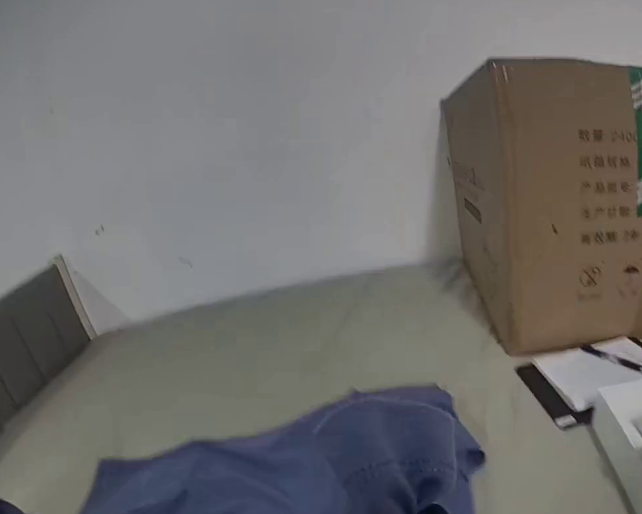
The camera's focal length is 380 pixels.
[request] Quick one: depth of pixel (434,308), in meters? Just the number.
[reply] 0.833
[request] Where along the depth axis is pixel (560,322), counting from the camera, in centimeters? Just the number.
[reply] 54.1
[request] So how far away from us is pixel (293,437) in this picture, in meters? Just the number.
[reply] 0.509
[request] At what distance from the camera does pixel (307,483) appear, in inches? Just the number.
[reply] 16.7
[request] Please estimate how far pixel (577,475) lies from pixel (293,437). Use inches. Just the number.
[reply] 15.7
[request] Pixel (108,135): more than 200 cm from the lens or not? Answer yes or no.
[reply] no
